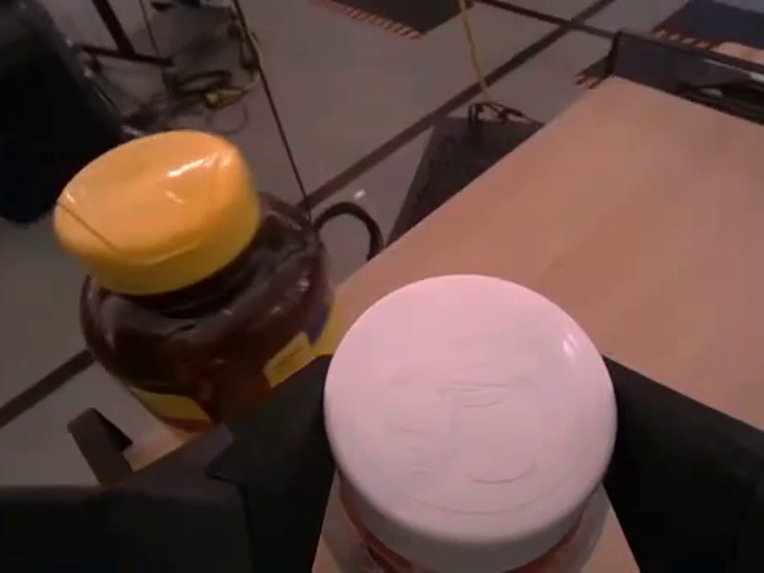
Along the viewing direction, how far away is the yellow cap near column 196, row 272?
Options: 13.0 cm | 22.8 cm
13.0 cm
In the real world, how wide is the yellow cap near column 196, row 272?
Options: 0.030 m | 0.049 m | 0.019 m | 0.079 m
0.049 m
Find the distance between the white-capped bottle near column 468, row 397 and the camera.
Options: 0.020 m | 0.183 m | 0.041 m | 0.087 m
0.087 m
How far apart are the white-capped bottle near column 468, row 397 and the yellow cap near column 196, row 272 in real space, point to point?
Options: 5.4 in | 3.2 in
3.2 in
